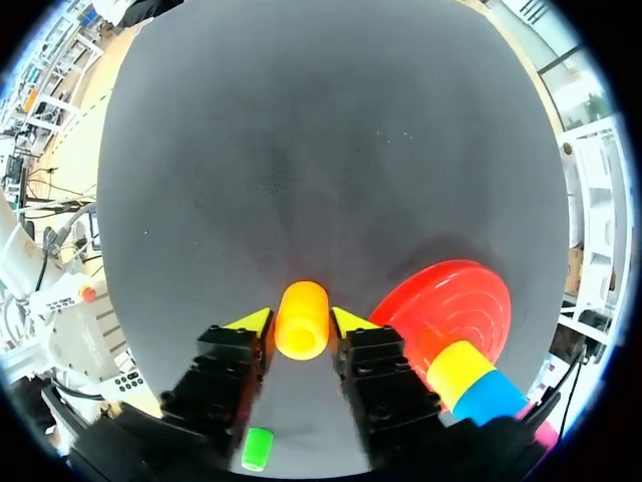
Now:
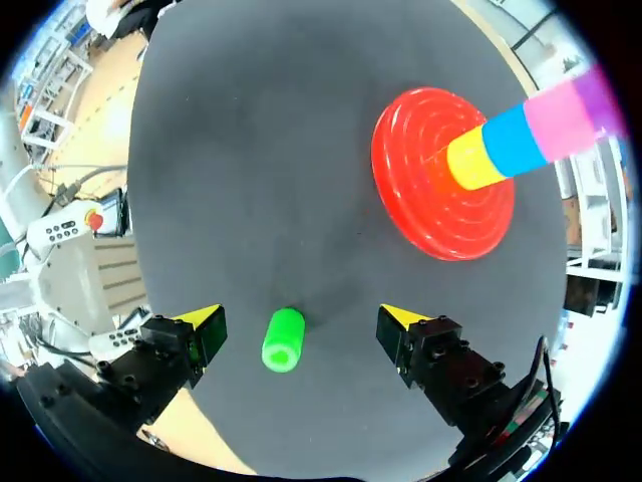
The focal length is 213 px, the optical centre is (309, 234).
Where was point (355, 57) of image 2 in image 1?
[372, 198]
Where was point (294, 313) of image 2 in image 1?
[266, 436]
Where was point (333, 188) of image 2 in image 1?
[304, 382]
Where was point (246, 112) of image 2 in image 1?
[212, 288]
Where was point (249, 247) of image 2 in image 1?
hidden
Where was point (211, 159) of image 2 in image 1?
[185, 328]
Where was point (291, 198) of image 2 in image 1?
[264, 383]
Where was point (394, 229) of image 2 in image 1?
hidden
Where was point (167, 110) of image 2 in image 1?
[127, 237]
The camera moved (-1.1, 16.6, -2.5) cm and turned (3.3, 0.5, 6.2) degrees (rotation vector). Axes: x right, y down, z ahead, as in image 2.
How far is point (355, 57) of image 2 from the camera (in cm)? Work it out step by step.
Match in image 1: (372, 198)
Lens distortion: too large to triangulate
Estimated depth ≈ 16.2 cm
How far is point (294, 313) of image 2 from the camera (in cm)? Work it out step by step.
Match in image 1: (266, 436)
Lens distortion: too large to triangulate
Estimated depth ≈ 15.6 cm
